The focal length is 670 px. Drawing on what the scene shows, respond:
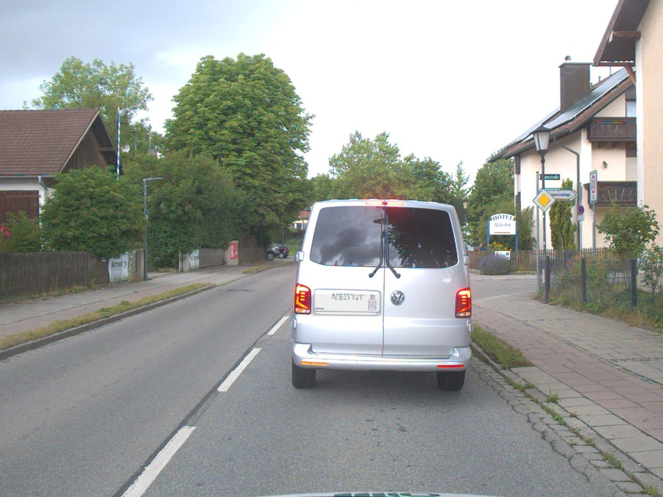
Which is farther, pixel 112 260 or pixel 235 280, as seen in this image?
pixel 235 280

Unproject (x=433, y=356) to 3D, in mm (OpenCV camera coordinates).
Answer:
(980, 989, 6409)

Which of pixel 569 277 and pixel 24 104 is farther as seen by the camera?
pixel 24 104

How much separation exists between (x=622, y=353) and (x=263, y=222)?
38.1 m

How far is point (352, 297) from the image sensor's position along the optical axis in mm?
6456

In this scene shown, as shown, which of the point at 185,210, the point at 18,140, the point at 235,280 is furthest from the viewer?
the point at 18,140

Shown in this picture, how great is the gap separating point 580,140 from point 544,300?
66.3 feet

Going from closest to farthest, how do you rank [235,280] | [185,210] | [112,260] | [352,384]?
[352,384] → [112,260] → [235,280] → [185,210]

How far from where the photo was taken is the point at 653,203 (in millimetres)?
16699

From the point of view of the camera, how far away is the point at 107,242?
21175mm

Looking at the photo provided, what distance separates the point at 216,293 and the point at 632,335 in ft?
44.9

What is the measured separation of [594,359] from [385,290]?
3.82 metres

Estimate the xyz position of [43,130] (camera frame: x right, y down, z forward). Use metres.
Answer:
(-16.42, -6.45, 38.70)

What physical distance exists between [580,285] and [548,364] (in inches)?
270

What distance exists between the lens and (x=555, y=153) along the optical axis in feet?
124

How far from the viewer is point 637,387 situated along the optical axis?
6.96 meters

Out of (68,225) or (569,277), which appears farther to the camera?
(68,225)

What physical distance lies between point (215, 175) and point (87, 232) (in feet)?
53.8

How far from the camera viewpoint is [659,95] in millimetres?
16321

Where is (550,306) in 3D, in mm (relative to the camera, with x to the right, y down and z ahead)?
(5082, 1286, 15349)

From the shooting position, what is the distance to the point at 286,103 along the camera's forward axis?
4861 cm

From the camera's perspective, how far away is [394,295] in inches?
252

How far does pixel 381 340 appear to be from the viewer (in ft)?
21.0
